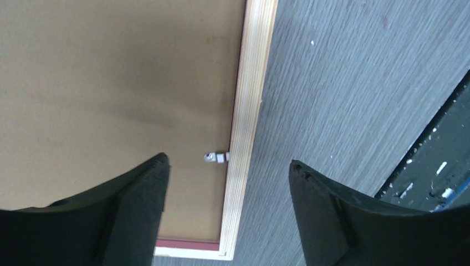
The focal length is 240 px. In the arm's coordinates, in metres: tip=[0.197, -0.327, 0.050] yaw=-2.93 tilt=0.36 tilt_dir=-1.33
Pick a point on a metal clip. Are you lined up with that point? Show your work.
Metal clip: pixel (213, 157)
Going straight down, the gripper lands at: (230, 146)
Gap right in the picture ≈ -0.013 m
Gap up in the picture ≈ -0.018 m
Picture right, in the arm's axes = (cos(yaw), sin(yaw)) = (cos(-2.93), sin(-2.93)) = (-0.978, -0.210)
Picture up, in the arm's axes = (-sin(yaw), cos(yaw)) = (0.210, -0.978)
Move = gap right * picture right + gap up * picture up = -0.013 * (-0.978, -0.210) + (-0.018) * (0.210, -0.978) = (0.009, 0.020) m
Goal = tip + move = (0.197, -0.327) + (0.009, 0.020) = (0.206, -0.307) m
Distance to move = sqrt(0.009^2 + 0.020^2) = 0.022 m
Lined up (within 0.02 m)? 0.022 >= 0.02, so no
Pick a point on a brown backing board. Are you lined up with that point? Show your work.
Brown backing board: pixel (118, 67)
Going straight down, the gripper lands at: (230, 146)
Gap right in the picture ≈ -0.070 m
Gap up in the picture ≈ 0.052 m
Picture right, in the arm's axes = (cos(yaw), sin(yaw)) = (cos(-2.93), sin(-2.93)) = (-0.978, -0.210)
Picture up, in the arm's axes = (-sin(yaw), cos(yaw)) = (0.210, -0.978)
Move = gap right * picture right + gap up * picture up = -0.070 * (-0.978, -0.210) + 0.052 * (0.210, -0.978) = (0.079, -0.036) m
Goal = tip + move = (0.197, -0.327) + (0.079, -0.036) = (0.276, -0.363) m
Distance to move = sqrt(0.079^2 + (-0.036)^2) = 0.087 m
Lined up (within 0.02 m)? 0.087 >= 0.02, so no
